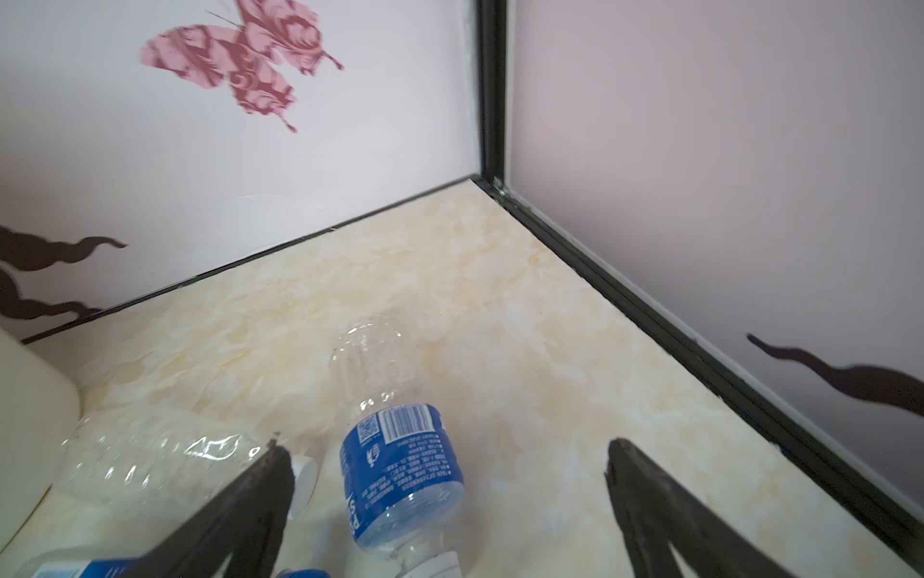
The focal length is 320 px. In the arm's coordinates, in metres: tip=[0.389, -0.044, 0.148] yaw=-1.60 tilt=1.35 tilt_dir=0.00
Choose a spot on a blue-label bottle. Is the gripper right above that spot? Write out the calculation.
Blue-label bottle: at (400, 475)
Going straight down, the gripper lands at: (475, 571)
Offset right in the picture ≈ -0.032 m
Offset up in the picture ≈ 0.025 m
Picture right, in the arm's axes = (cos(yaw), sin(yaw)) = (cos(-1.60), sin(-1.60)) = (-0.029, -1.000)
Picture up, in the arm's axes = (-sin(yaw), cos(yaw)) = (1.000, -0.029)
Move = offset right × picture right + offset up × picture up = -0.032 × (-0.029, -1.000) + 0.025 × (1.000, -0.029) = (0.026, 0.031) m
Goal = tip + move = (0.389, -0.044) + (0.026, 0.031) = (0.415, -0.013) m
Length of the move = √(0.026² + 0.031²) = 0.040 m
Lined up (within 0.02 m)? 0.040 ≥ 0.02, so no
